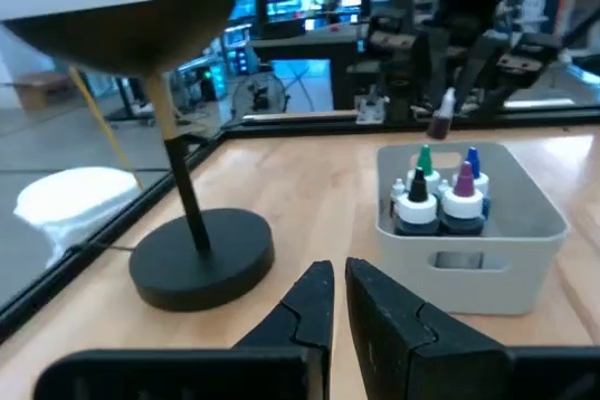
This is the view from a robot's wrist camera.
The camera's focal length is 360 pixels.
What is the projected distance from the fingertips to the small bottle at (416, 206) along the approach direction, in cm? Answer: 15.8cm
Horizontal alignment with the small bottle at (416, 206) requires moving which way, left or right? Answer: Right
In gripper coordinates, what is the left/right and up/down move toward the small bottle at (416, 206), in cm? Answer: 7.5cm to the right / 3.8cm down
